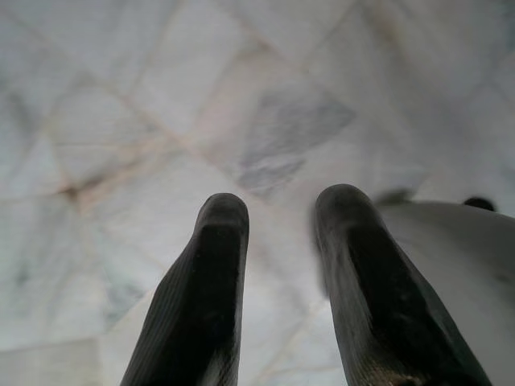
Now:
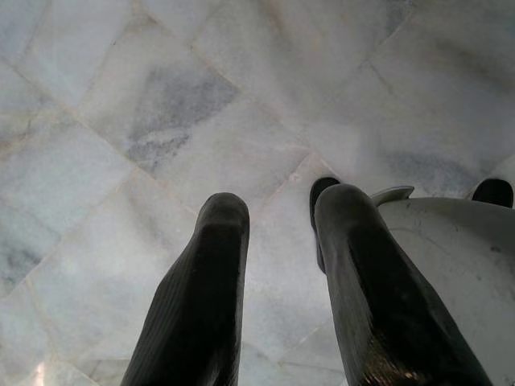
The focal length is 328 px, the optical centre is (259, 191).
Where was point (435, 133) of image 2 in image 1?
out of view
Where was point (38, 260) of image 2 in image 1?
[141, 294]
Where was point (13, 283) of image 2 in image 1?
[114, 319]
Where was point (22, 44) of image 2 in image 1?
[131, 76]
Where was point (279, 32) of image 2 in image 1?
[395, 54]
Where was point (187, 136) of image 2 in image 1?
[302, 161]
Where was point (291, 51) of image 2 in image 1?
[408, 72]
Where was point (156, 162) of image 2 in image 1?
[269, 188]
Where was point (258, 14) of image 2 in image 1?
[373, 37]
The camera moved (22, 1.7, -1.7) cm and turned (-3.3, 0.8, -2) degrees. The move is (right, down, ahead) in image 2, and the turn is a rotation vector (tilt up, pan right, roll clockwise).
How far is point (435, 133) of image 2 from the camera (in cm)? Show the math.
Same point in image 1: out of view, so can't triangulate
Depth by eye ≈ 61.8 cm
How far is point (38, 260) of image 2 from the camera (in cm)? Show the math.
Same point in image 1: (141, 294)
Lens distortion: small
With the camera's turn undone = (141, 294) rotated by (3.3, -0.8, 2) degrees = (135, 270)
Shift in x = 135 − 38 = 97 px
Pixels from centre = 135 − 259 = -124 px
Depth = (focal length × move right − pixels from centre × move ahead) / shift = (328 × 22 − (-124) × (-1.7)) / 97 = (7216 − 210.8) / 97 = 7005.2 / 97 = 72.2 cm
